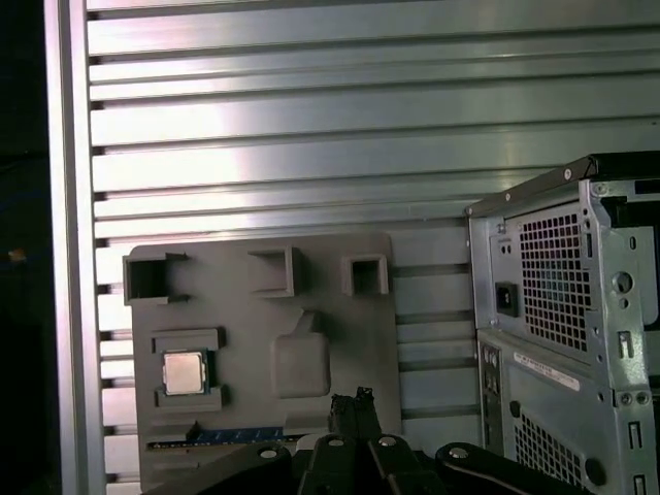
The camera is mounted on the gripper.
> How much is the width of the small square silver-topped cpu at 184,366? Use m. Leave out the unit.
0.034
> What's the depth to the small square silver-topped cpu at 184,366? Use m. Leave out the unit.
0.326
